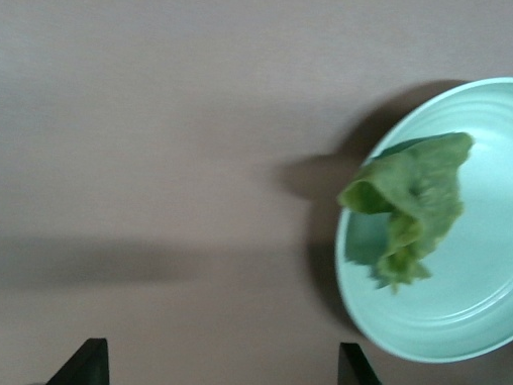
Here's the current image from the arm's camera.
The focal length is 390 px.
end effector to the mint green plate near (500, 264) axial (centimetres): 12
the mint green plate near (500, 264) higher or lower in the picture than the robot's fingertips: higher
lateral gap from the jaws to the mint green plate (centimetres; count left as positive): -20
